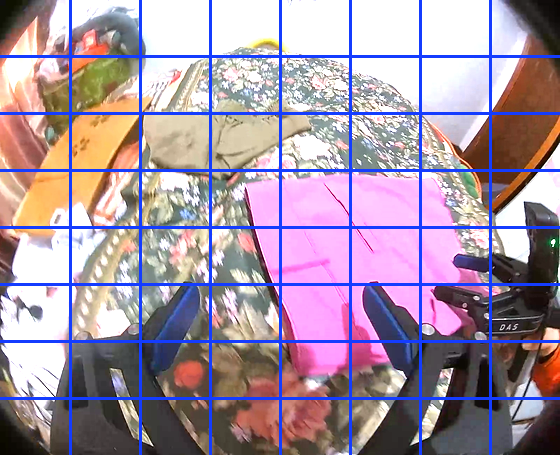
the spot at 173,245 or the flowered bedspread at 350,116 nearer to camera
The spot at 173,245, I think.

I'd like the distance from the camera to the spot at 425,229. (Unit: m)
Close to 0.237m.

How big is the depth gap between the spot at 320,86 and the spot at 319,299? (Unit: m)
Looks like 0.402m.

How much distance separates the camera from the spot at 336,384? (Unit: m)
It's about 0.110m away.

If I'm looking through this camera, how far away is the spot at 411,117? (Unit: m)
Roughly 0.484m from the viewpoint.

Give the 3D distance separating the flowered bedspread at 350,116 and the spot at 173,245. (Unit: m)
approx 0.439m

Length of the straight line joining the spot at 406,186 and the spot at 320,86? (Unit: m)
It's about 0.438m.

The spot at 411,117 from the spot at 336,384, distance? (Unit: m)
About 0.658m apart.

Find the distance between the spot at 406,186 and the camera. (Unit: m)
It's roughly 0.312m from the lens.

